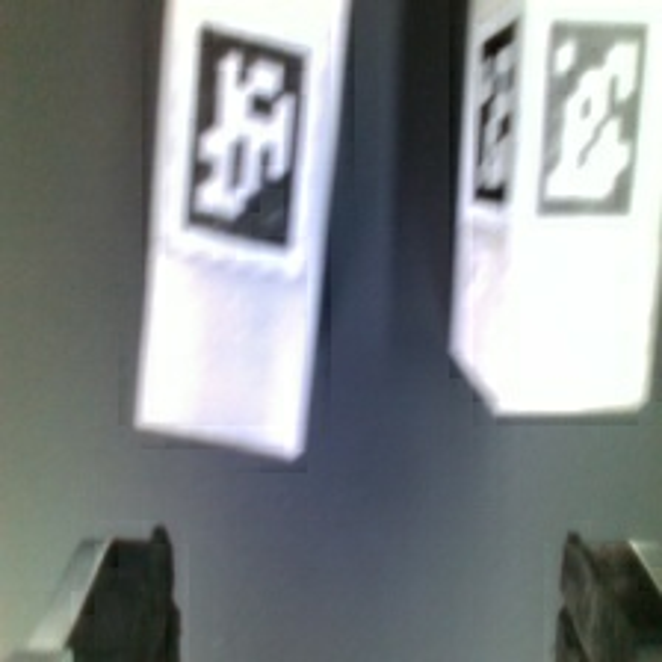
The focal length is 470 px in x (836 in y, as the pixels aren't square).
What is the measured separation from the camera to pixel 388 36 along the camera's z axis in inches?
5.35

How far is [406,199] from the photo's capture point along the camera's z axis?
0.142 meters

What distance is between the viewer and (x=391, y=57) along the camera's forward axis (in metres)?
0.137
